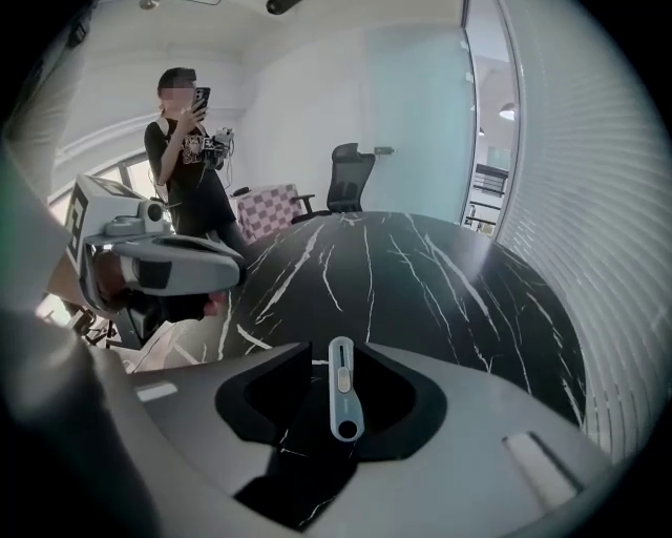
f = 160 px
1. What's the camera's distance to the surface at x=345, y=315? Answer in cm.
about 22.2 centimeters
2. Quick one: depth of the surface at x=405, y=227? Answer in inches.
about 18.0 inches
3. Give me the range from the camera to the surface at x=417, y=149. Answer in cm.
about 118.4 centimeters
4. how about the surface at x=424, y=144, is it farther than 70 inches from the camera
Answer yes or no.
no
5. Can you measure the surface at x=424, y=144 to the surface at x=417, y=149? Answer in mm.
about 84 millimeters
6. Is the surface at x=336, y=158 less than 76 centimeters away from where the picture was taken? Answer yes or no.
no
